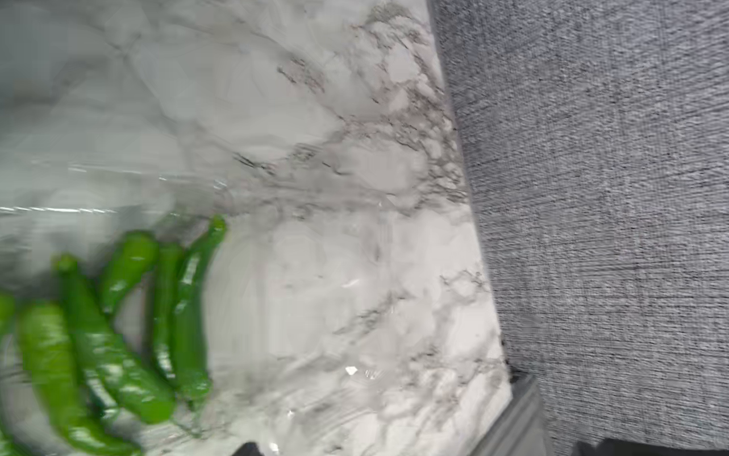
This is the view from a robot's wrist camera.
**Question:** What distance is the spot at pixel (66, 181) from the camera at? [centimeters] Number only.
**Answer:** 23.0

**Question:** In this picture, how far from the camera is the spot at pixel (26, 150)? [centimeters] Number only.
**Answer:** 22.0

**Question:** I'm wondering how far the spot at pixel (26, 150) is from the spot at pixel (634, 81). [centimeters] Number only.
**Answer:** 51.5

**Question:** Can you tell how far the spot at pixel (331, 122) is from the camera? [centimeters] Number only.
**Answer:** 35.7

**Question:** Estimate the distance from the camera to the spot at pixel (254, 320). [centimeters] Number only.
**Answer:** 29.0

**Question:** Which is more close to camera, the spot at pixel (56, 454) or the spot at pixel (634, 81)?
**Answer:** spot at pixel (56, 454)

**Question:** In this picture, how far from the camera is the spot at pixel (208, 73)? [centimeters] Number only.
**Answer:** 28.7

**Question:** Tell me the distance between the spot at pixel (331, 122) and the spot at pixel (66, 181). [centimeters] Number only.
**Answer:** 19.6

